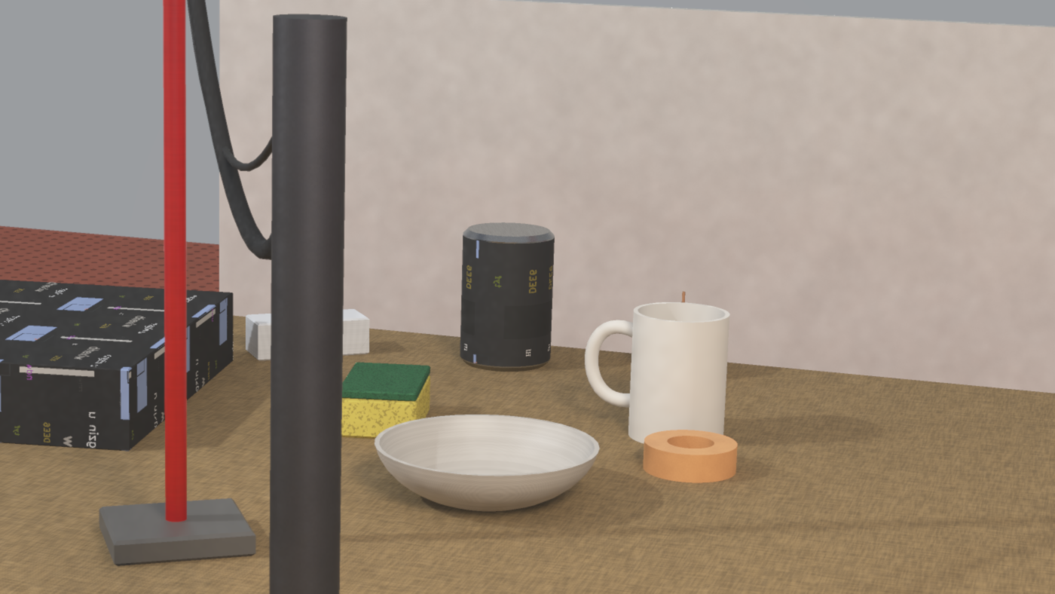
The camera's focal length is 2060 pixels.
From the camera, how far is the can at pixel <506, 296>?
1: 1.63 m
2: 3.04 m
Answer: 1
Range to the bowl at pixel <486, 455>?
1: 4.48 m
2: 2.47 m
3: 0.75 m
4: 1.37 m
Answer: 4
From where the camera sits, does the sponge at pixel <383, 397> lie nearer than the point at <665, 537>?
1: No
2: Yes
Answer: 1
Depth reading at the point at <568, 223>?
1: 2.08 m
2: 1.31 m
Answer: 1
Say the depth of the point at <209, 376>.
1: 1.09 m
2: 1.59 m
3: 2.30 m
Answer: 2
